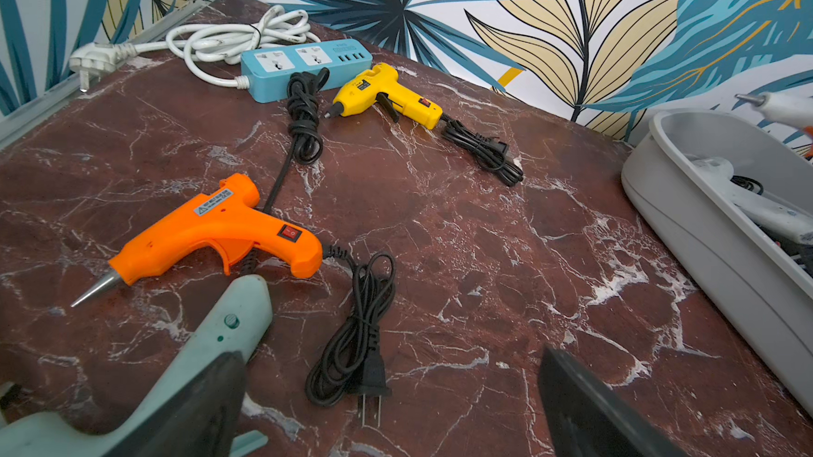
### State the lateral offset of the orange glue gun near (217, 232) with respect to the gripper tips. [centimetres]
12.5 cm left, approximately.

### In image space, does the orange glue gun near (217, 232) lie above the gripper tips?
Yes.

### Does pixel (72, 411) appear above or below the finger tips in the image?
In the image, pixel (72, 411) is below the finger tips.

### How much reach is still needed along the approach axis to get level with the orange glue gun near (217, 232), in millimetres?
It's 124 mm.

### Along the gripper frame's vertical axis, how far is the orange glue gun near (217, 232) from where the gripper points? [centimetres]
Shift 4.1 cm down.

